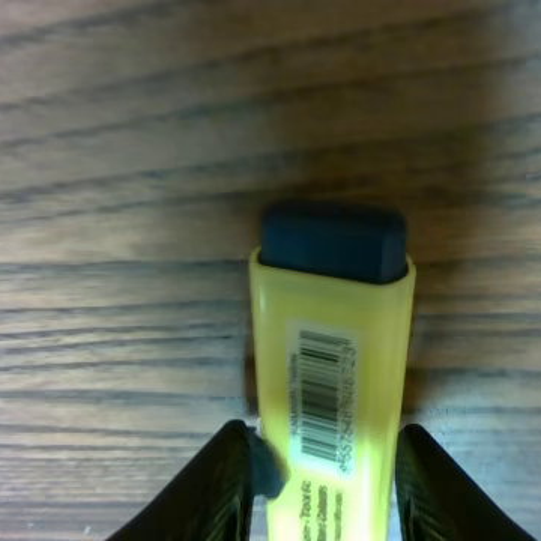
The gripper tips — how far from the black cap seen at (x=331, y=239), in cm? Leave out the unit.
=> 4.5
